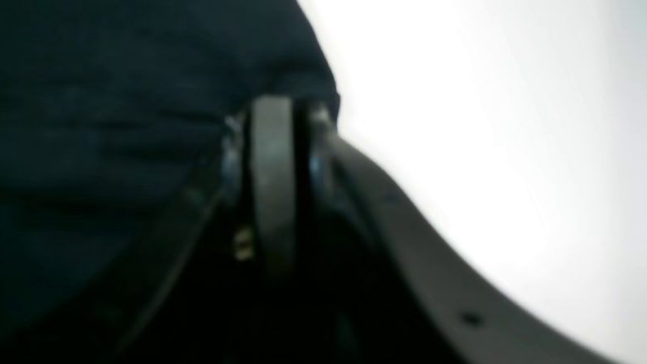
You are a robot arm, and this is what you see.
How far does the camera sit from the surface at (402, 58) in cm?
Answer:
The photo places the surface at (402, 58) at a depth of 13 cm.
How far does the camera sit from the surface at (362, 41) in cm?
Answer:
The photo places the surface at (362, 41) at a depth of 13 cm.
How far does the camera sit from the surface at (474, 133) in cm?
Answer:
The photo places the surface at (474, 133) at a depth of 13 cm.
How far does the camera sit from the surface at (566, 208) in cm?
Answer:
The photo places the surface at (566, 208) at a depth of 14 cm.
How far does the camera sit from the surface at (605, 322) in cm?
Answer:
The photo places the surface at (605, 322) at a depth of 14 cm.
